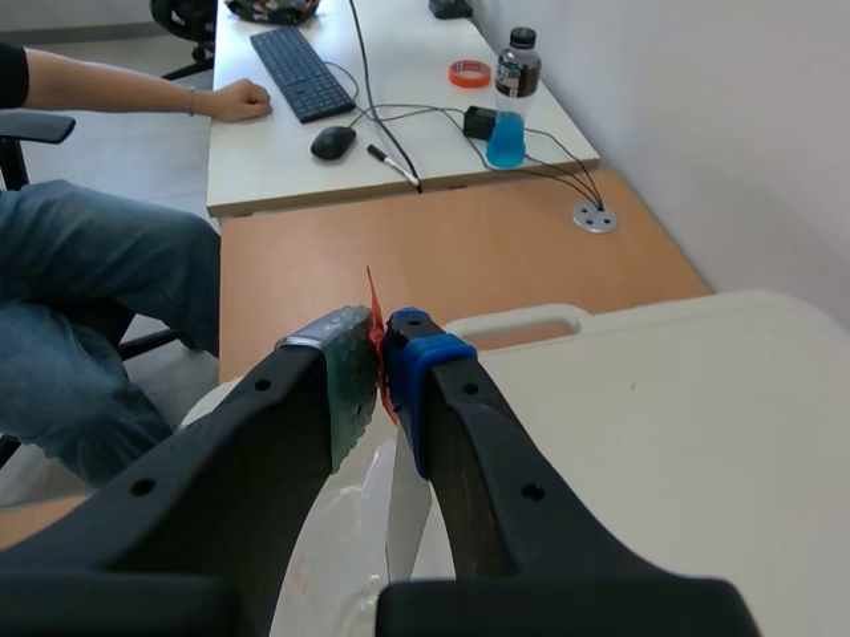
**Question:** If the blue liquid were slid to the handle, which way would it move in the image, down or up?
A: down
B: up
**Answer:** A: down

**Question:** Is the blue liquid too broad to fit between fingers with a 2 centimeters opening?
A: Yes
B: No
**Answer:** A: Yes

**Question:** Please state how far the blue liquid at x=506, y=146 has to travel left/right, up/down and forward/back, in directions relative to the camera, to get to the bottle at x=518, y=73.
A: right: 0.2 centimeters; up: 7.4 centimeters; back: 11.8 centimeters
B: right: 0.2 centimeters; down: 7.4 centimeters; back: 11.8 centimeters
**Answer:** A: right: 0.2 centimeters; up: 7.4 centimeters; back: 11.8 centimeters

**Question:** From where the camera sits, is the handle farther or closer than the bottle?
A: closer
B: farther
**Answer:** A: closer

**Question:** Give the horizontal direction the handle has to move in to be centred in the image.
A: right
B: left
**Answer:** B: left

